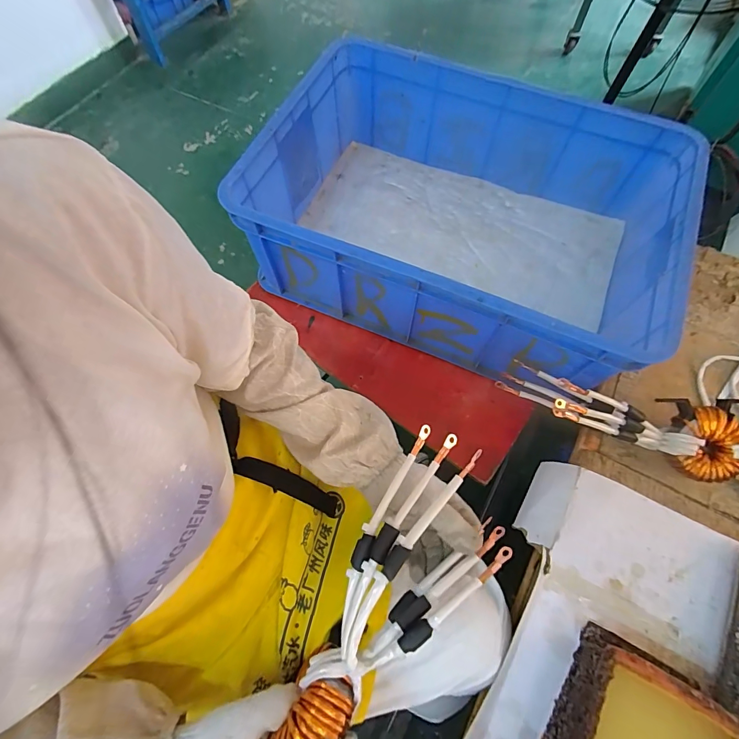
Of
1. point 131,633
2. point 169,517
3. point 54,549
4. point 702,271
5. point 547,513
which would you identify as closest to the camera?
point 54,549

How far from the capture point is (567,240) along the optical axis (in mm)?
728

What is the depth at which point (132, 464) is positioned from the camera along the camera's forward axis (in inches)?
8.71

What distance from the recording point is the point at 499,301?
46.5cm

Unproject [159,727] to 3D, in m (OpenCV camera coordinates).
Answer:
(-0.168, 0.287, 0.316)

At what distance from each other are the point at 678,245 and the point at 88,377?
0.66 metres

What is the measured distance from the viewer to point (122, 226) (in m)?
0.20

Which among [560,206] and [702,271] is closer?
[702,271]

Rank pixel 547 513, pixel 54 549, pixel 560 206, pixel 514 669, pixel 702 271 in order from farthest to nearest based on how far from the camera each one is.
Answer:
pixel 560 206, pixel 702 271, pixel 547 513, pixel 514 669, pixel 54 549

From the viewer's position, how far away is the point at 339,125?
2.544 feet

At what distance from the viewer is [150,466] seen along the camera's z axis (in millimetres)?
231

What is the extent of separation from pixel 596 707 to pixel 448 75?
2.769 feet

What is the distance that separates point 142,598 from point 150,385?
15.0 centimetres

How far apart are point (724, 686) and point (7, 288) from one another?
68.2 centimetres

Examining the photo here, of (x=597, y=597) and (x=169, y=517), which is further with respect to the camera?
(x=597, y=597)

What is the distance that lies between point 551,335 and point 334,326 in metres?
0.34

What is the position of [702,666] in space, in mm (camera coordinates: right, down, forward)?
(357, 318, 422)

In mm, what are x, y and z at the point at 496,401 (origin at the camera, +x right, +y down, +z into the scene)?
(201, 50, 624)

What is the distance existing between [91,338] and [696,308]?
792 millimetres

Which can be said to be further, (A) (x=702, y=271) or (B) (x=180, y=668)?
(A) (x=702, y=271)

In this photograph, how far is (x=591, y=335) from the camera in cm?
45.2

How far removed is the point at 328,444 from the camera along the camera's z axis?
401 mm

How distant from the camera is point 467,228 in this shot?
733 mm
